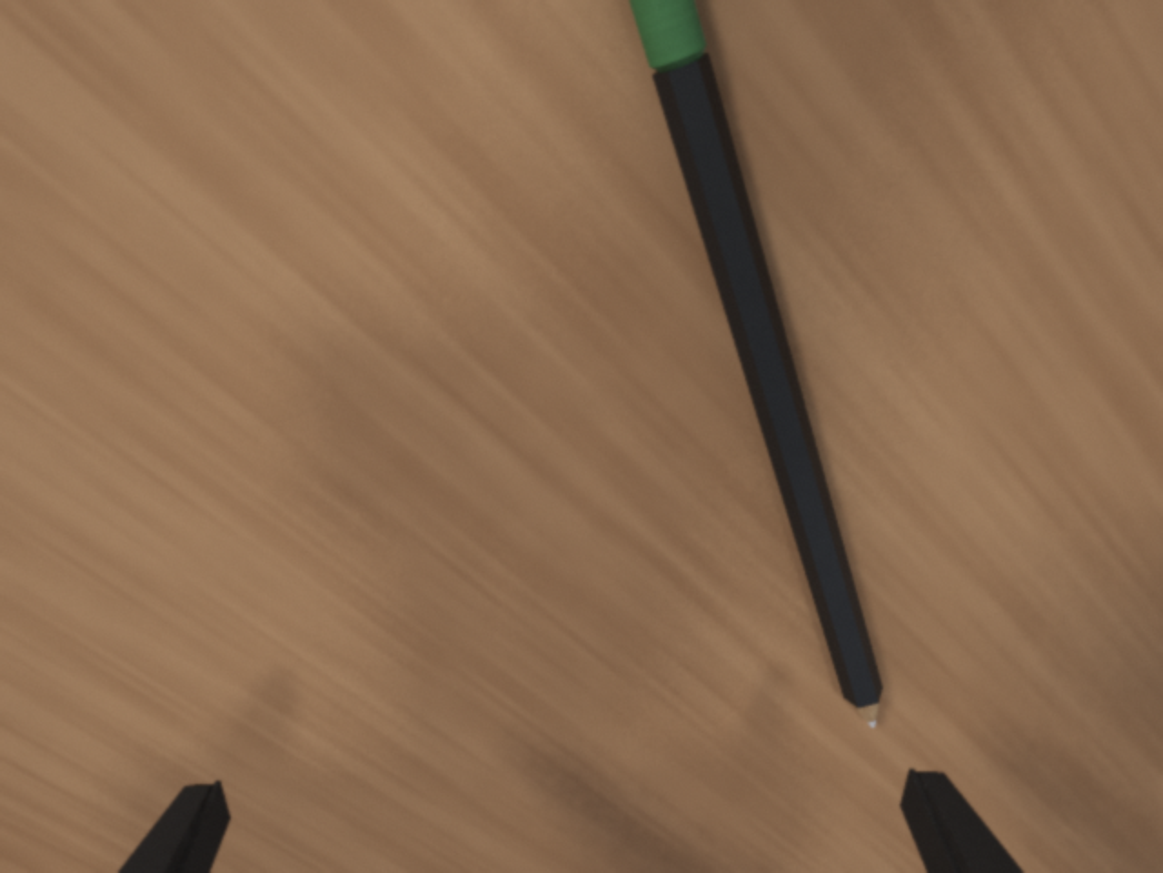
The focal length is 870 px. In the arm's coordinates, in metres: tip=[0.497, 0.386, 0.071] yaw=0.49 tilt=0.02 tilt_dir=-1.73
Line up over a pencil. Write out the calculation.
Pencil: at (756, 330)
Going straight down, the gripper lands at: (569, 564)
Gap right in the picture ≈ 0.029 m
Gap up in the picture ≈ 0.049 m
Picture right, in the arm's axes = (cos(yaw), sin(yaw)) = (cos(0.49), sin(0.49)) = (0.882, 0.471)
Picture up, in the arm's axes = (-sin(yaw), cos(yaw)) = (-0.471, 0.882)
Move = gap right × picture right + gap up × picture up = 0.029 × (0.882, 0.471) + 0.049 × (-0.471, 0.882) = (0.002, 0.057) m
New position = tip + move = (0.497, 0.386) + (0.002, 0.057) = (0.499, 0.443) m
Distance to move = √(0.002² + 0.057²) = 0.057 m
Lined up before the move (within 0.02 m)? 0.057 ≥ 0.02, so no
